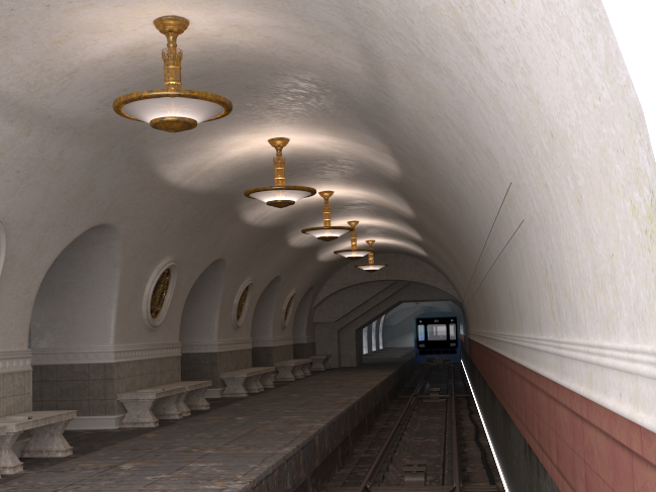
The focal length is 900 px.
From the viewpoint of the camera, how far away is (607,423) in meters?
3.65

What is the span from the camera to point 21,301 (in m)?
10.4

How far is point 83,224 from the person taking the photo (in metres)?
11.2

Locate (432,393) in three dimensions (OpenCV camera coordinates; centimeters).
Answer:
(360, 511, 3092)

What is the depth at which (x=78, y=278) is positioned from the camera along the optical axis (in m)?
13.2

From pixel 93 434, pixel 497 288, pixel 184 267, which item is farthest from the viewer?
pixel 184 267

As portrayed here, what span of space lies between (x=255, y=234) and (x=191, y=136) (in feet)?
24.2

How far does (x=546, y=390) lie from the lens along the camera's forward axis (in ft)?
19.7

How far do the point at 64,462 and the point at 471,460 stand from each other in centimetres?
823

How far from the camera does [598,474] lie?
394 centimetres

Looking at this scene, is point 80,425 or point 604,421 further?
point 80,425

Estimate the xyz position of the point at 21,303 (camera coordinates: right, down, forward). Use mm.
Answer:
(-3552, 669, 10356)

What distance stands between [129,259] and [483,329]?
683 centimetres

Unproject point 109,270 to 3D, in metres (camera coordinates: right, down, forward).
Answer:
(-3.19, 0.36, 13.07)

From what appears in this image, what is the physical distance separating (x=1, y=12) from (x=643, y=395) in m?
5.70

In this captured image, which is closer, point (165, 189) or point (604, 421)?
point (604, 421)

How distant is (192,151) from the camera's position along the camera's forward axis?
1196cm

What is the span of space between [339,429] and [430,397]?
56.5 ft

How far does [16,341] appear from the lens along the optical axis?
10.3 meters

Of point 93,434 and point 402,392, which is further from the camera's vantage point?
point 402,392

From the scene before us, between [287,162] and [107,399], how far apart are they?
4.54m

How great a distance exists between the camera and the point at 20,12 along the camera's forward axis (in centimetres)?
691

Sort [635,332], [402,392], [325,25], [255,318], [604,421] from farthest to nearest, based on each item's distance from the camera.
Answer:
[402,392]
[255,318]
[325,25]
[604,421]
[635,332]
